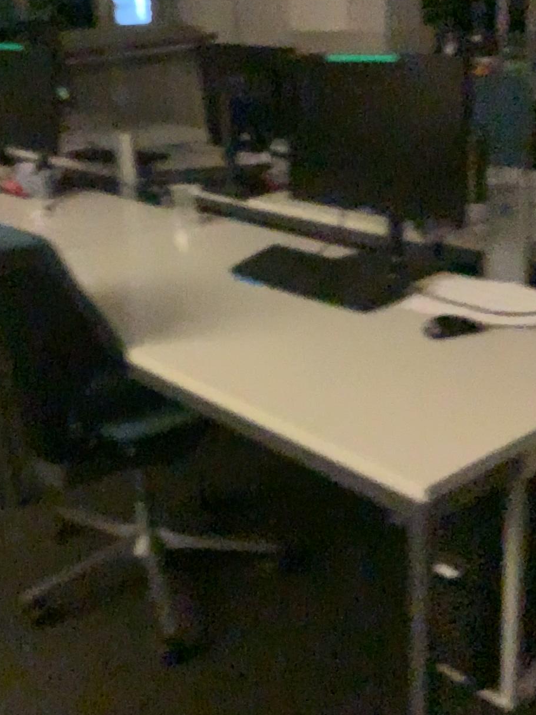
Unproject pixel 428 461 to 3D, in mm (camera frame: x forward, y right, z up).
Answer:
(1478, 246, -159)

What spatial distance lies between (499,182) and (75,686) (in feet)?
5.89

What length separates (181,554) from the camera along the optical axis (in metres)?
2.46

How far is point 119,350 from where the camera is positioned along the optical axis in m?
1.96

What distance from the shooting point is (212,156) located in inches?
144

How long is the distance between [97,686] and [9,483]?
3.01ft

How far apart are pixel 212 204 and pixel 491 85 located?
1112 millimetres

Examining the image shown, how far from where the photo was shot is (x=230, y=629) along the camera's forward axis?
223 cm

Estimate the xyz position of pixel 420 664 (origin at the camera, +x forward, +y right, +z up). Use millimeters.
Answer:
(1766, 277, -560)

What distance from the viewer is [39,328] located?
1.92 m

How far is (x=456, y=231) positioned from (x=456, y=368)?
1.49ft

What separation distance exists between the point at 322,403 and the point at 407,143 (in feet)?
2.43

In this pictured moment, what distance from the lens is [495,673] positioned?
178 cm

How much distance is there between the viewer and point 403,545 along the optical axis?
2.21 m

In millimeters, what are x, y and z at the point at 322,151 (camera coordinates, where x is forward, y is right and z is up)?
(2312, 133, 500)

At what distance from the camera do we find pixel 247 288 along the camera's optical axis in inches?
88.1

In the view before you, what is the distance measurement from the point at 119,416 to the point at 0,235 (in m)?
0.57

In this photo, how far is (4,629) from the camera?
2.27 m
